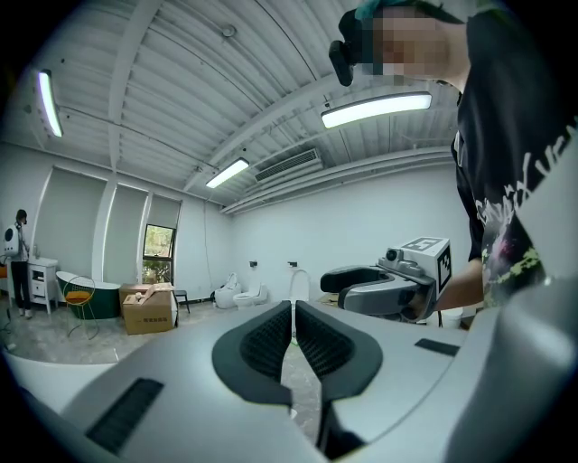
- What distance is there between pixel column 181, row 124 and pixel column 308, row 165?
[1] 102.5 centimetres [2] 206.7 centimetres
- [2] 206.7 centimetres
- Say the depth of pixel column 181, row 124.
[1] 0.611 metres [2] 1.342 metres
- [2] 1.342 metres
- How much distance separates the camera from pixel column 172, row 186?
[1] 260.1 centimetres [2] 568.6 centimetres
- [1] 260.1 centimetres
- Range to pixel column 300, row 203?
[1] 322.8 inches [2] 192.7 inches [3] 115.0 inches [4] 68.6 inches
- [3] 115.0 inches
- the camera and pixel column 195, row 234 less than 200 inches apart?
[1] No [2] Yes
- [2] Yes
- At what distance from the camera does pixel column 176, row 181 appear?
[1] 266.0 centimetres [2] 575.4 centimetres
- [1] 266.0 centimetres
